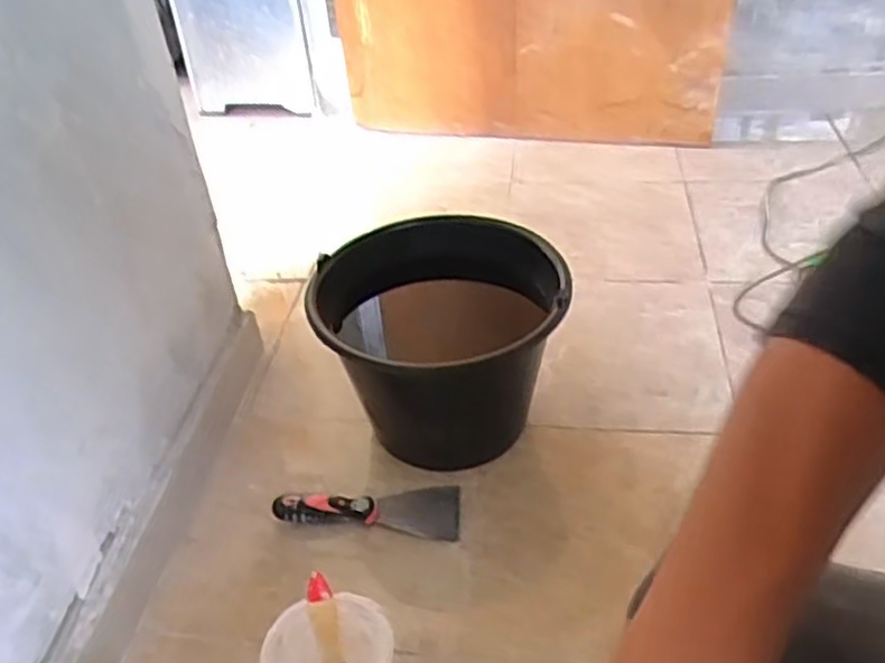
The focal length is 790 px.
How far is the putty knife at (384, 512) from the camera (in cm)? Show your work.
Opposite edges: (272, 513), (459, 513)
Physical size parallel to the image plane ~ 20.0 cm
Apparent size = 459 - 272 = 187 px
Depth = focal length * physical size / apparent size = 790 * 20.0 / 187 = 84.5 cm
